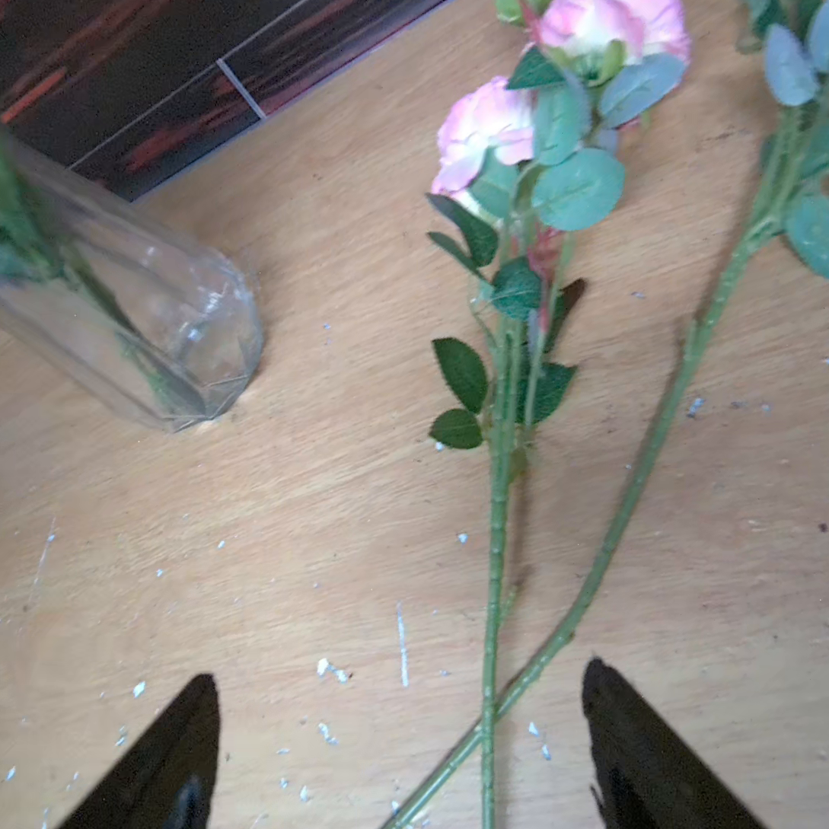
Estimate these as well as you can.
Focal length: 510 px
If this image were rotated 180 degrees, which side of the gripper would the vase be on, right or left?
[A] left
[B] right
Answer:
B
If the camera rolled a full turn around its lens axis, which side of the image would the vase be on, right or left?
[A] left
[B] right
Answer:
A
